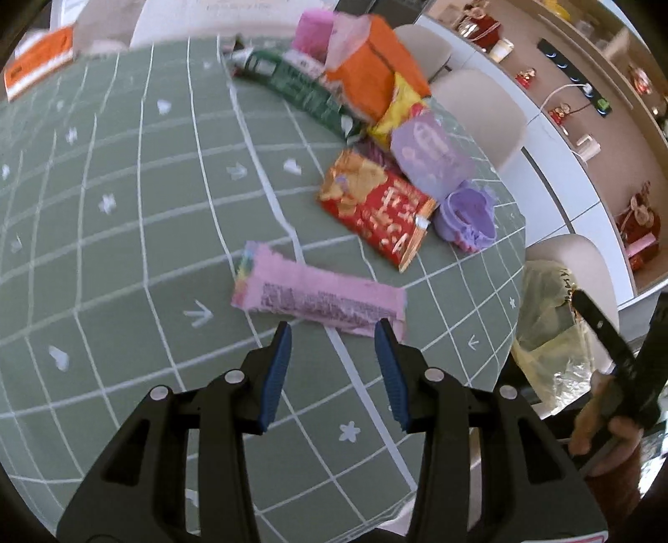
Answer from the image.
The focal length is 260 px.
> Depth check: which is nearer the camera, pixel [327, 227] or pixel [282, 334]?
pixel [282, 334]
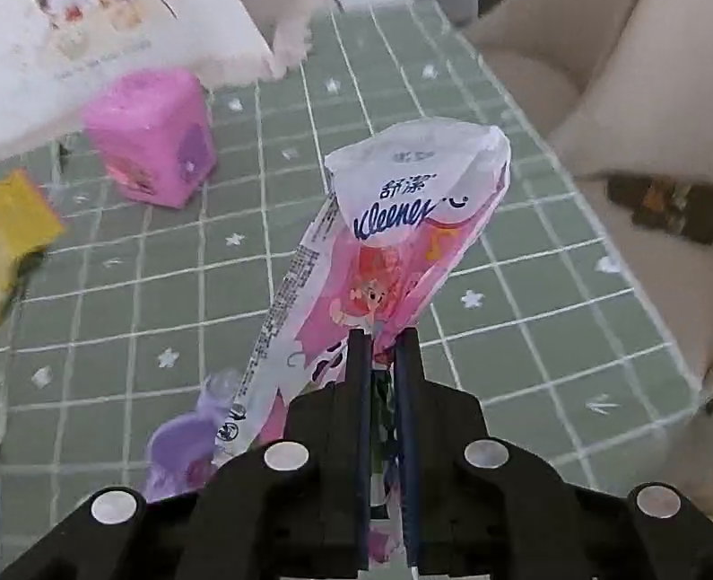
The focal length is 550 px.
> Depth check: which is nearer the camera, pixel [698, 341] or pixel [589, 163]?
pixel [698, 341]
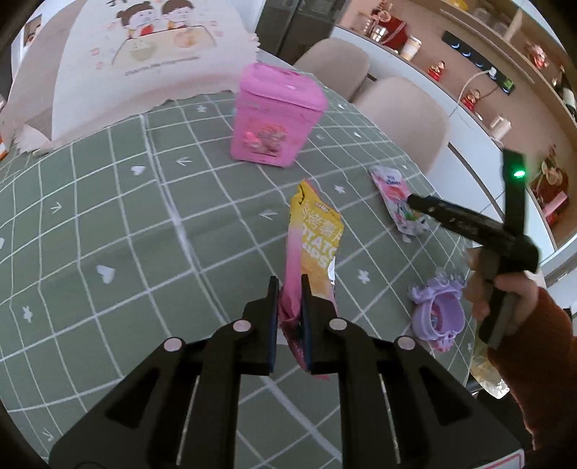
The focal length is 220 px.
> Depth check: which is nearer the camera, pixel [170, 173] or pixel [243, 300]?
pixel [243, 300]
